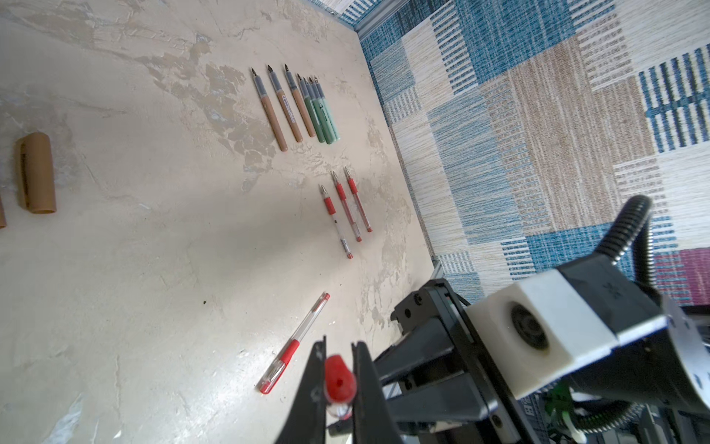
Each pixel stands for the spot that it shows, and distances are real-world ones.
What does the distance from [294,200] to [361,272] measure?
0.629 ft

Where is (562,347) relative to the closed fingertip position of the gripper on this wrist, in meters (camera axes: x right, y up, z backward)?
(0.088, 0.002, -0.003)

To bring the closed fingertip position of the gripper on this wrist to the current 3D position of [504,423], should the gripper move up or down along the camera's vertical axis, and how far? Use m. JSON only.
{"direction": "down", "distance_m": 0.059}

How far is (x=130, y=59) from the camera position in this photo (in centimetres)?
25.9

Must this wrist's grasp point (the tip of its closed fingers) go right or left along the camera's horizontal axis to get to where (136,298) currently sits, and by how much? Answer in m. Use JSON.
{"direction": "left", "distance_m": 0.180}

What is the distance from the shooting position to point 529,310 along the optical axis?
0.109 meters

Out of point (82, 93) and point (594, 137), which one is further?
point (594, 137)

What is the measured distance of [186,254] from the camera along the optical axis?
0.259 metres

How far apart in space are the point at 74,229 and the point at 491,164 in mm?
801

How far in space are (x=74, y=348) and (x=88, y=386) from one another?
0.029m

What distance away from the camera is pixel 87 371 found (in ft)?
0.622

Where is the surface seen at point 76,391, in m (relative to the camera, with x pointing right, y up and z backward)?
(-0.195, -0.123, -0.183)

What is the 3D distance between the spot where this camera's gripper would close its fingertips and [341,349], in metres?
0.338

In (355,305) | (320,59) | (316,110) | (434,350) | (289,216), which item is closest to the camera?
(434,350)

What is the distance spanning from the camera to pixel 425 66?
70.6 cm

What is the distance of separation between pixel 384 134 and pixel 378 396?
70.8 cm

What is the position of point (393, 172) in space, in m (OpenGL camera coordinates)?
(0.148, 0.110, -0.699)

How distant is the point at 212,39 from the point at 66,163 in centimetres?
23.5

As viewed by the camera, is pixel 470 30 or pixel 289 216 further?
pixel 470 30

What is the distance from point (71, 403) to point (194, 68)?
0.328 m

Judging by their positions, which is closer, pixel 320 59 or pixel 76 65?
pixel 76 65

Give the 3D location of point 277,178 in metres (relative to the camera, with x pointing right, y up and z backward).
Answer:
(-0.095, 0.051, -0.373)

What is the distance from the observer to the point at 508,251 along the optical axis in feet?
2.330

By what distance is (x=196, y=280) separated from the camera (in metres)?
0.260

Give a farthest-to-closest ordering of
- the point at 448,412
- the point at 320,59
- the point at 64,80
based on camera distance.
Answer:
the point at 320,59
the point at 64,80
the point at 448,412

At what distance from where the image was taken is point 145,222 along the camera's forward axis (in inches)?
9.36

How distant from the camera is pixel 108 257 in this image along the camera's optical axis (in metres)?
0.212
